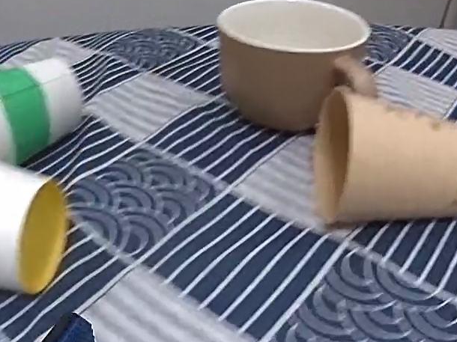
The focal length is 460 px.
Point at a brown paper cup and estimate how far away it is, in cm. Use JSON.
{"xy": [385, 160], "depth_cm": 21.0}
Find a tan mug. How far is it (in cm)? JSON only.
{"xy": [310, 59], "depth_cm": 26.1}
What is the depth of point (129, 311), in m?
0.201
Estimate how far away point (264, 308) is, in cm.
20.7
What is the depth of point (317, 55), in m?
0.259
